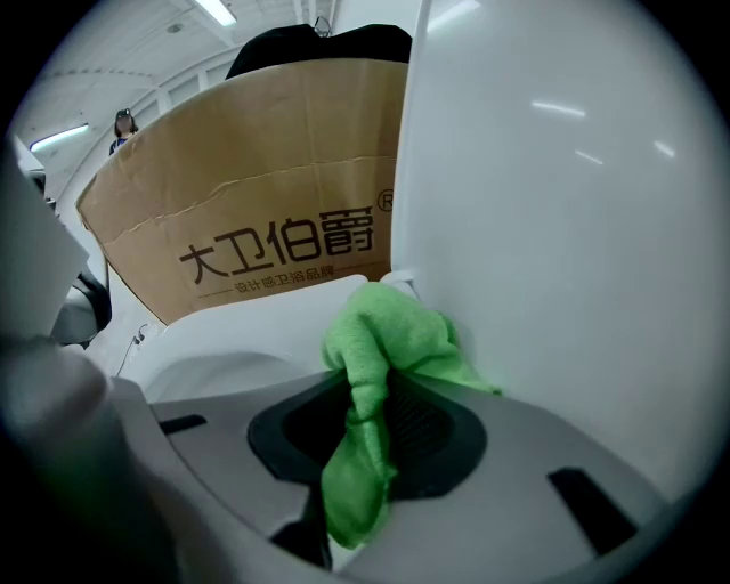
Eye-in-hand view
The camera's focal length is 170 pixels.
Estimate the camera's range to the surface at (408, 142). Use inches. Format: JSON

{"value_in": 4.3}

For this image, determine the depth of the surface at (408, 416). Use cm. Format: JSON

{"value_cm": 8.0}

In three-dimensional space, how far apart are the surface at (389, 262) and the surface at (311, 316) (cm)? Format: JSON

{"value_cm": 19.8}

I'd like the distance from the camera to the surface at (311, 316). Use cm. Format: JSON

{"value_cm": 16.7}

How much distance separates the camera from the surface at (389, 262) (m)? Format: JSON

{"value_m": 0.322}

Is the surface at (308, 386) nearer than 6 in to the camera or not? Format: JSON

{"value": true}

